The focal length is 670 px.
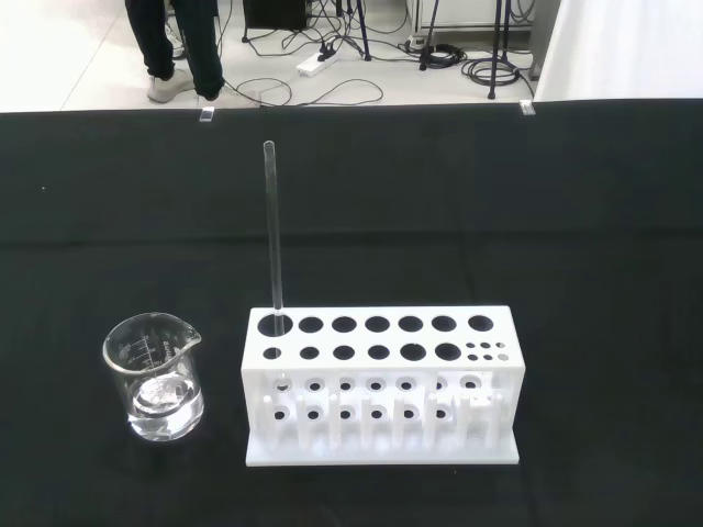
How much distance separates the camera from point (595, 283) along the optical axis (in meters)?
0.74

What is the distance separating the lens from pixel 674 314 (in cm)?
70.8

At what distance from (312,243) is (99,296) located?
244 millimetres

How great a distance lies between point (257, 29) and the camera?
10.482 feet

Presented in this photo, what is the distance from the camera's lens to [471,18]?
2.90m

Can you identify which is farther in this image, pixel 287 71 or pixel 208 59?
pixel 287 71

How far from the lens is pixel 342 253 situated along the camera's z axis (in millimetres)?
786

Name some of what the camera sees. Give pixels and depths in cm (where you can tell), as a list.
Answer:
- white plastic test tube rack (381, 383): 55.6 cm
- thin clear glass rod (272, 235)
- pouring lip (194, 339): 55.3 cm

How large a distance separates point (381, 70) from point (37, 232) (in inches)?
88.06

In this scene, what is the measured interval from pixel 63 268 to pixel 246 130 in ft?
1.17

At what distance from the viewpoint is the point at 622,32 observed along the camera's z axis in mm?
1756

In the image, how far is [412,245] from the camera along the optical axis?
2.611 feet

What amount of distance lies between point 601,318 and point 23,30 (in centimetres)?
329.1

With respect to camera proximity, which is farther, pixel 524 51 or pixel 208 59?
pixel 524 51

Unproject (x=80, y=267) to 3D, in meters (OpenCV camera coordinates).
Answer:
(-0.310, 0.003, 0.767)

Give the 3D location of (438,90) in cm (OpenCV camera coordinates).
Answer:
(34.0, -70.6, 271.9)

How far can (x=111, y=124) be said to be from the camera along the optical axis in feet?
3.33

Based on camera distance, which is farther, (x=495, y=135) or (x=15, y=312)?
(x=495, y=135)
